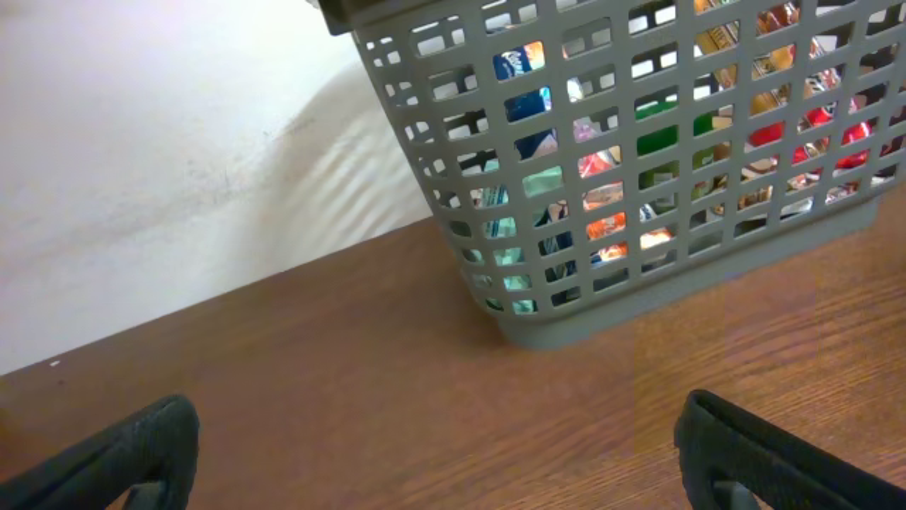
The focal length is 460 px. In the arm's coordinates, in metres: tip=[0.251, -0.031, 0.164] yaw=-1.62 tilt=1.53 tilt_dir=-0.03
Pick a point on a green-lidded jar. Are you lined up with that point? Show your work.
Green-lidded jar: pixel (661, 139)
Where the gripper would land, going straight down: below the image
Offset right in the image ≈ 0.122 m
Offset up in the image ≈ 0.210 m
Image right, in the arm's axes = (cos(yaw), sin(yaw)) = (cos(-1.62), sin(-1.62)) = (-0.049, -0.999)
Image up, in the arm's axes = (-sin(yaw), cos(yaw)) = (0.999, -0.049)
Move = offset right × image right + offset up × image up = 0.122 × (-0.049, -0.999) + 0.210 × (0.999, -0.049) = (0.204, -0.132) m
Target = tip + move = (0.251, -0.031) + (0.204, -0.132) = (0.455, -0.163) m
Distance to move = √(0.204² + (-0.132)²) = 0.243 m
Lined up (within 0.02 m)? 0.243 ≥ 0.02, so no
